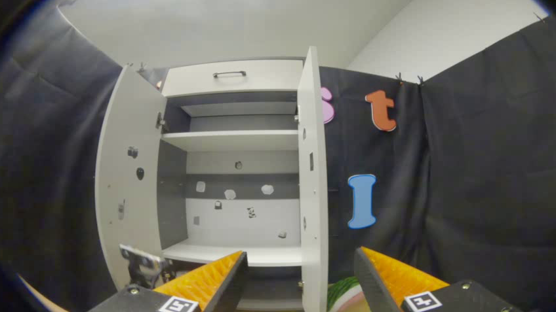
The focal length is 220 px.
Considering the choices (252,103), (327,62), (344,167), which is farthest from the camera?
(327,62)

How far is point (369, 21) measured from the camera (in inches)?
71.45

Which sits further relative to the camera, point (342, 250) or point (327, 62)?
point (327, 62)

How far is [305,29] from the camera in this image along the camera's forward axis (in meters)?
2.064

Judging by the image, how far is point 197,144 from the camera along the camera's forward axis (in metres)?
0.752

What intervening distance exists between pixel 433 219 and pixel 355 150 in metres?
0.657

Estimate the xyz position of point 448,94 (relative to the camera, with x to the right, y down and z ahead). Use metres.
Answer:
(0.986, -0.436, 0.885)

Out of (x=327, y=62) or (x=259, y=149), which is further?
(x=327, y=62)

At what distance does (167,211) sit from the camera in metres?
0.670

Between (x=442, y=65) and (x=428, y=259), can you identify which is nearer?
(x=428, y=259)

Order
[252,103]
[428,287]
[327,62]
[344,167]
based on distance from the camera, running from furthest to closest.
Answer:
1. [327,62]
2. [344,167]
3. [252,103]
4. [428,287]

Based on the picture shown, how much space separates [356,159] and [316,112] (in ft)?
2.304

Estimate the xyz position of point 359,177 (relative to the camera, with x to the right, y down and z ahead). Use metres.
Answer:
(0.402, 0.120, 0.976)

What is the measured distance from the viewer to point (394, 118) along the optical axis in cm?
106.5

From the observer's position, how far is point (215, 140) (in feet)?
2.329

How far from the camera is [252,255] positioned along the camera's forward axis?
2.155 ft

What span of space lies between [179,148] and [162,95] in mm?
262

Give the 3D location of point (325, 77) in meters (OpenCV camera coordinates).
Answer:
(0.259, -0.510, 1.093)

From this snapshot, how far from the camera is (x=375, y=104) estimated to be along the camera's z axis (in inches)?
42.23

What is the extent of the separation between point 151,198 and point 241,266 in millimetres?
571

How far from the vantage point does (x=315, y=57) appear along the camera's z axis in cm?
41.4

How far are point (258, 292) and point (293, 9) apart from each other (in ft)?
8.727

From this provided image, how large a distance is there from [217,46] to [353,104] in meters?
2.140
